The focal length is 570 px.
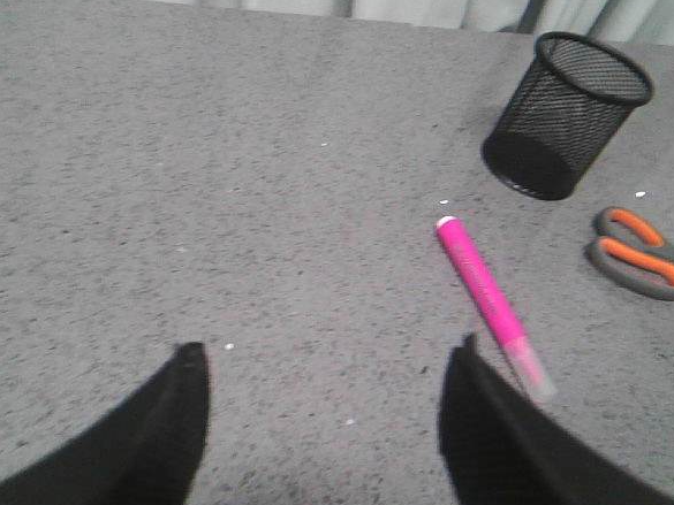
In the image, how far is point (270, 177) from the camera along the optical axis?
0.387m

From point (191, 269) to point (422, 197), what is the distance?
0.580 feet

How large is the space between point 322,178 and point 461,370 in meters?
0.307

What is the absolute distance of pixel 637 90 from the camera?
0.403 m

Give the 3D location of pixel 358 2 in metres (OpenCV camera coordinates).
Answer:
(0.022, -0.255, 0.570)

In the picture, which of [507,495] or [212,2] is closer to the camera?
[507,495]

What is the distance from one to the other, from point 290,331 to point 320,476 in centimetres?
7.6

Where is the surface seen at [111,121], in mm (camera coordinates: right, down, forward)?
(-154, -90, 384)

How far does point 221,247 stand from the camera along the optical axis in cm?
33.6

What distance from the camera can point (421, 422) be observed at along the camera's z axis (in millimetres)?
295

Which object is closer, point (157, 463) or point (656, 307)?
point (157, 463)

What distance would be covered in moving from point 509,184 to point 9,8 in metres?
0.415

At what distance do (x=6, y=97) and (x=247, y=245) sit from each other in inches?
7.70

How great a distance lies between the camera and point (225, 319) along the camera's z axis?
0.306 m

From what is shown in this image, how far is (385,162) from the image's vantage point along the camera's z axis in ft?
1.404

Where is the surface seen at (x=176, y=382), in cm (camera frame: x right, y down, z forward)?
(-2.6, 2.1, 9.3)

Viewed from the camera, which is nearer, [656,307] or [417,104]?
[656,307]

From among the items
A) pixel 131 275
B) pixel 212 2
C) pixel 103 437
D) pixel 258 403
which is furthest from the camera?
pixel 212 2

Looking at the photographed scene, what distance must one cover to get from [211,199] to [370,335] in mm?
133

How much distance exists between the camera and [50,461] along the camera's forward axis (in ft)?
0.234

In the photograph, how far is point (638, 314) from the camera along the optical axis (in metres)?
0.385

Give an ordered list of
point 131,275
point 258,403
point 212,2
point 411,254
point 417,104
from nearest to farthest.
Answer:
point 258,403, point 131,275, point 411,254, point 417,104, point 212,2

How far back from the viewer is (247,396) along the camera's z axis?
0.281 m
